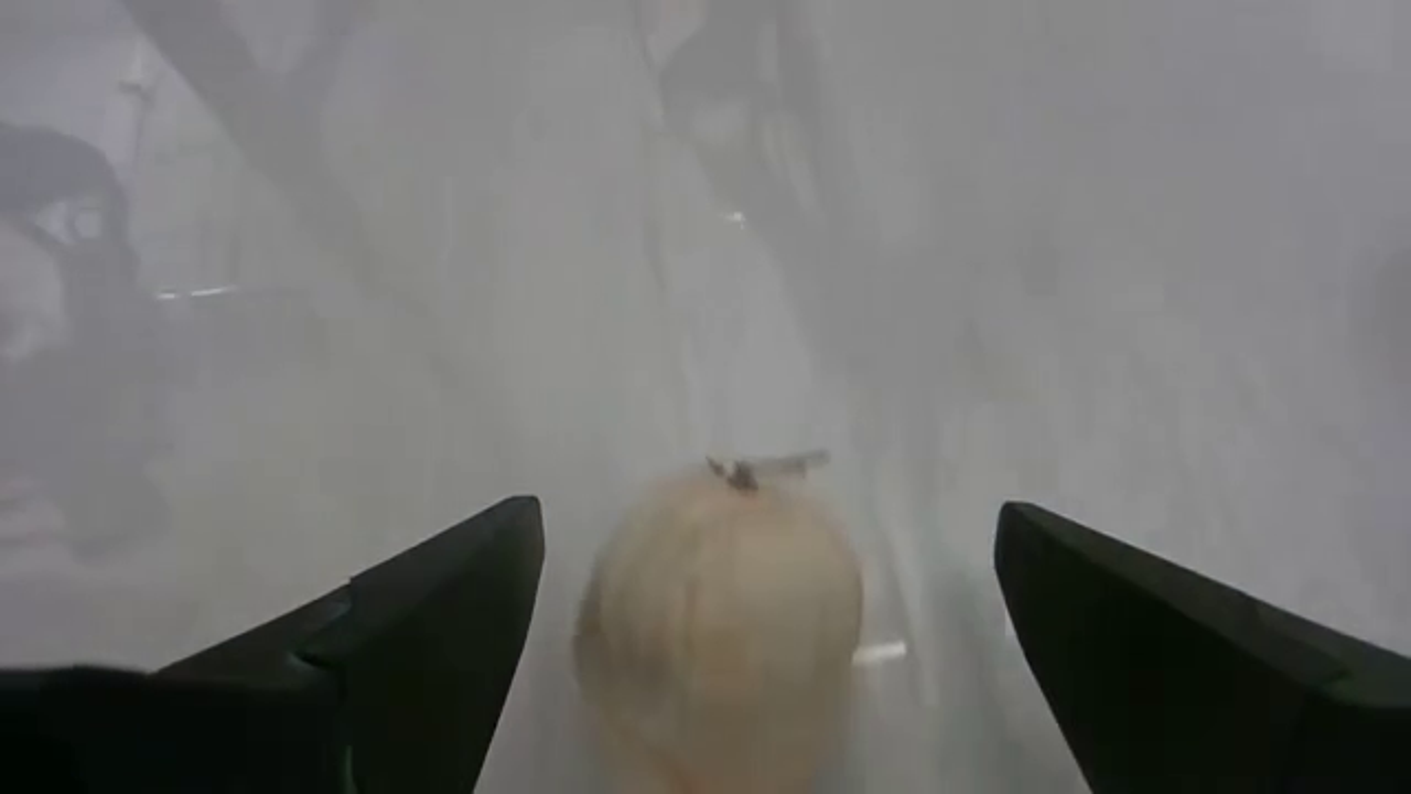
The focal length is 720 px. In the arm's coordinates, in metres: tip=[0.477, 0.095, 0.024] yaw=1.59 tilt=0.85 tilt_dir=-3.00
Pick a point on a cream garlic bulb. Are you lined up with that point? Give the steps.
Cream garlic bulb: pixel (715, 618)
Where the gripper would land if lowered vertically: (778, 523)
Offset right in the image ≈ -0.007 m
Offset up in the image ≈ -0.018 m
Image right, in the arm's axes = (cos(yaw), sin(yaw)) = (cos(1.59), sin(1.59)) = (-0.019, 1.000)
Image up, in the arm's axes = (-sin(yaw), cos(yaw)) = (-1.000, -0.019)
Move = offset right * image right + offset up * image up = -0.007 * (-0.019, 1.000) + (-0.018) * (-1.000, -0.019) = (0.018, -0.007) m
Target = tip + move = (0.477, 0.095) + (0.018, -0.007) = (0.495, 0.088) m
Distance to move = sqrt(0.018^2 + (-0.007)^2) = 0.019 m
Lined up (within 0.02 m)? 0.019 < 0.02, so yes
